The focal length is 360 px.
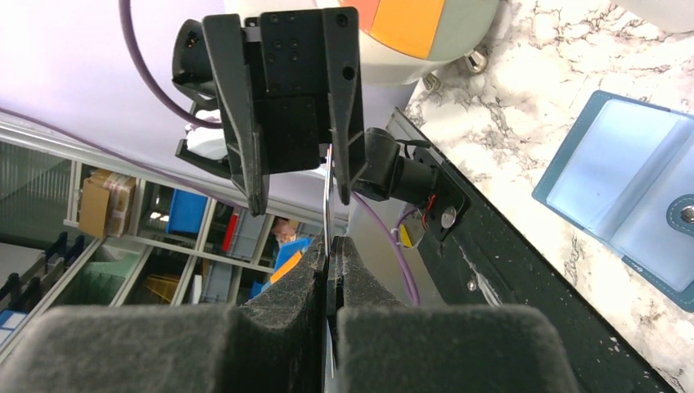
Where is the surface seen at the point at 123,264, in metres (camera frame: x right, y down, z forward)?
(-1.532, 0.441, 2.386)

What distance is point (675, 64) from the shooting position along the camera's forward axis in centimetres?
25.9

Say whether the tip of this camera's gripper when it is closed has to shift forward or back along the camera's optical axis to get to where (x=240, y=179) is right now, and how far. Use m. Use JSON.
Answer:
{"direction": "forward", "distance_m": 0.082}

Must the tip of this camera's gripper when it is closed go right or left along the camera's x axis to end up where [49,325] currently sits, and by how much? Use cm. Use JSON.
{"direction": "left", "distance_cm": 2.1}

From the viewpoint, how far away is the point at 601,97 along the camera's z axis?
0.29 meters

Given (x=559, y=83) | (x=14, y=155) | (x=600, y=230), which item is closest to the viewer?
(x=600, y=230)

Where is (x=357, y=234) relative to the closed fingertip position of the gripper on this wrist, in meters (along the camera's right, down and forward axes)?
(0.024, 0.061, 0.643)

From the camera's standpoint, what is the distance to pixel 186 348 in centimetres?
3.1

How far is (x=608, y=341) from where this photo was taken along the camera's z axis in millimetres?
251

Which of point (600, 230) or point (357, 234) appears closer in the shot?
point (600, 230)

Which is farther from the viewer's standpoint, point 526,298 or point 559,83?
point 559,83

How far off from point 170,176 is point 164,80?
0.19m

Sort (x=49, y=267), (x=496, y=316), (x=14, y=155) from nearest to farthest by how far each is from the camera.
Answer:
(x=496, y=316) → (x=49, y=267) → (x=14, y=155)

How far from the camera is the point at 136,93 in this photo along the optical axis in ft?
2.22

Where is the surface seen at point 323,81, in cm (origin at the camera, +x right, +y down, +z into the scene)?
(-1.7, -7.6, 22.8)

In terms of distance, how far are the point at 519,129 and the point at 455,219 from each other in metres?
0.13

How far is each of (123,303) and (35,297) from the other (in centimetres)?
44.7

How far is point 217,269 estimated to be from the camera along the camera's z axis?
8.231 ft

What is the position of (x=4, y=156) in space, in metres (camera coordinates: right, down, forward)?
(-2.325, -0.284, 2.364)

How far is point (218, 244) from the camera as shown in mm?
2506

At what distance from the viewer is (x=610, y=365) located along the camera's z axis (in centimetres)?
24.5

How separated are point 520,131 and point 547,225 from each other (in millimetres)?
122

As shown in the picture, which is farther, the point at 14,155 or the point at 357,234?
the point at 14,155

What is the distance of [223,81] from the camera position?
0.20 meters

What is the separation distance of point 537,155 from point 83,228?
2.54m

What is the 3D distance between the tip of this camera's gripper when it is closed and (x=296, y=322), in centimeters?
9.0

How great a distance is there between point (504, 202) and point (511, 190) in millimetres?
15
